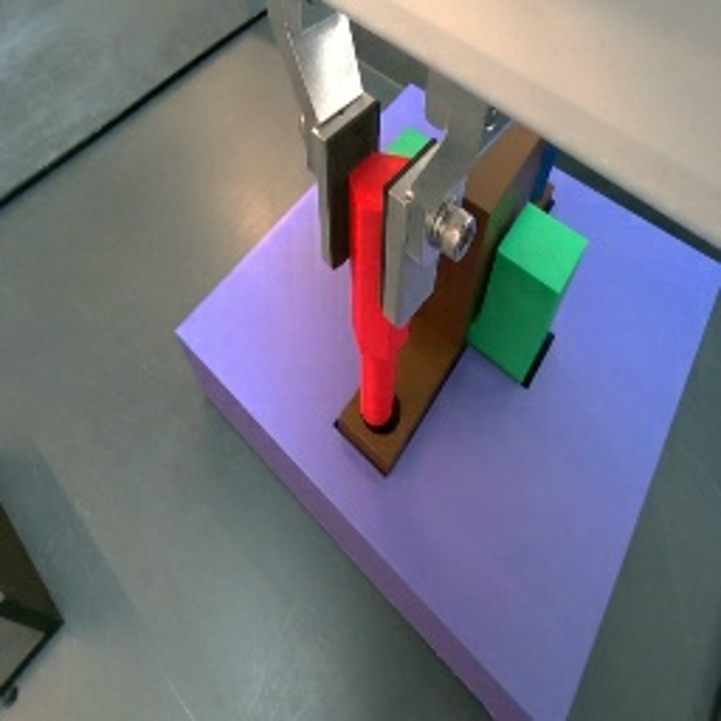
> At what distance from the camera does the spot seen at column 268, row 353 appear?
roughly 0.238 metres
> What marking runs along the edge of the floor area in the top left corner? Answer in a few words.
A dark straight line
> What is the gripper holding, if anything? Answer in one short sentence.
The gripper is holding a red peg-like part.
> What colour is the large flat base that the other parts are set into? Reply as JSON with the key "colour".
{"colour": "purple"}
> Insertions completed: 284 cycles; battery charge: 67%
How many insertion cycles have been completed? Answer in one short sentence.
284 insertion cycles have been completed.
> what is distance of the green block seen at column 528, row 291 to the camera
roughly 0.193 metres
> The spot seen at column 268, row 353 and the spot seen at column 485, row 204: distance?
roughly 0.126 metres
